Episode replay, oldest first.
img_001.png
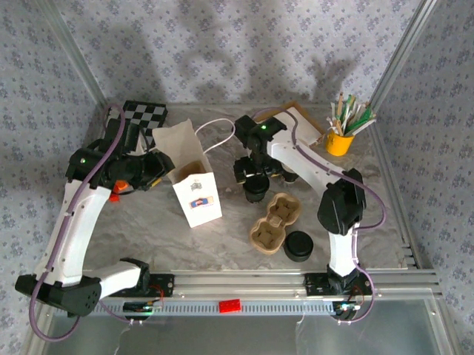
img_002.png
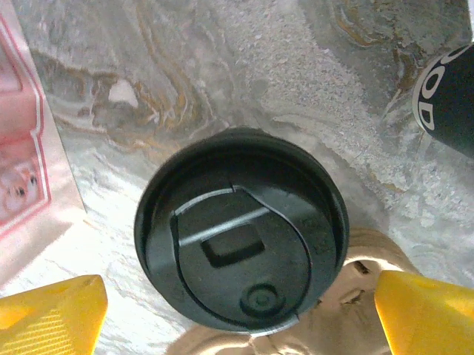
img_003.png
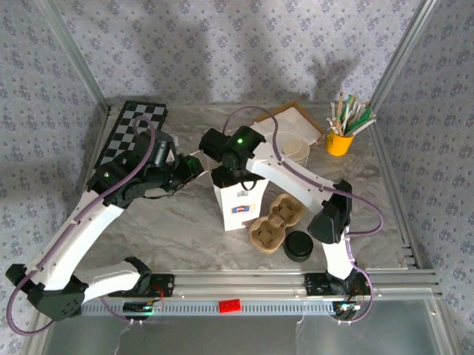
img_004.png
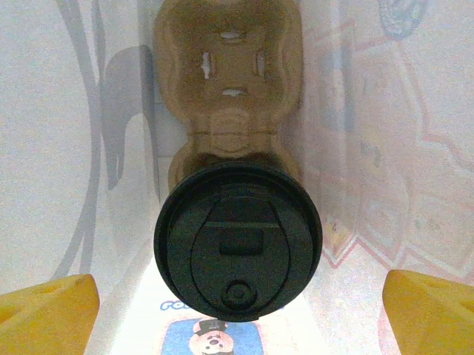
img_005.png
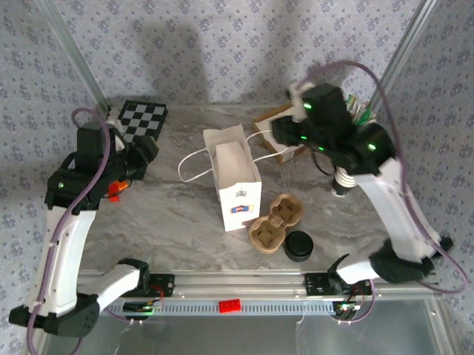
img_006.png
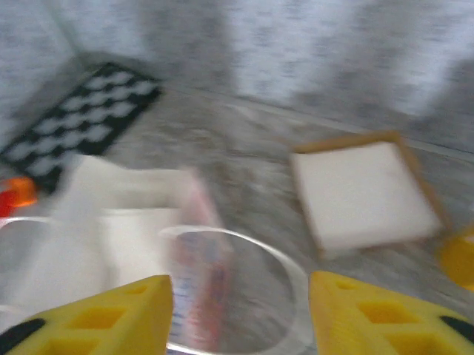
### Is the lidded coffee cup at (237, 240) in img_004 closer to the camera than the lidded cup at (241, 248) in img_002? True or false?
False.

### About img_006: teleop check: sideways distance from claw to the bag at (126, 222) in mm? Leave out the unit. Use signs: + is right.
-108

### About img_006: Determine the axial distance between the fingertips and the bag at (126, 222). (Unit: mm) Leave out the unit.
164

